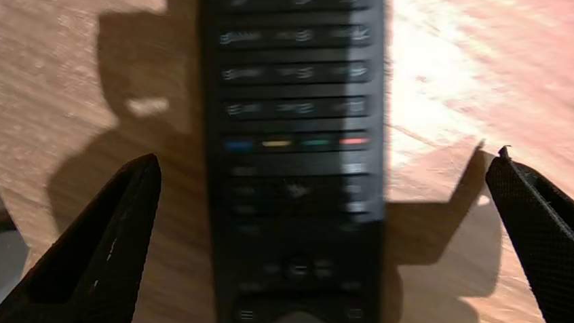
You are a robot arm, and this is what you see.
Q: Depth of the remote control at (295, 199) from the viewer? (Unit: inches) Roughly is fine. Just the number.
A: 4
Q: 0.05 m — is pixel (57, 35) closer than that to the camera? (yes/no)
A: No.
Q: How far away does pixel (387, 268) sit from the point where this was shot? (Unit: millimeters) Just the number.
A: 135
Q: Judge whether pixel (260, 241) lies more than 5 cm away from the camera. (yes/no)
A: Yes.
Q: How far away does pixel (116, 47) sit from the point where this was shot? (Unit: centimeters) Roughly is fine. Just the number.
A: 12
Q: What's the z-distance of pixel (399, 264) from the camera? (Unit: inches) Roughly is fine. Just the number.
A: 5
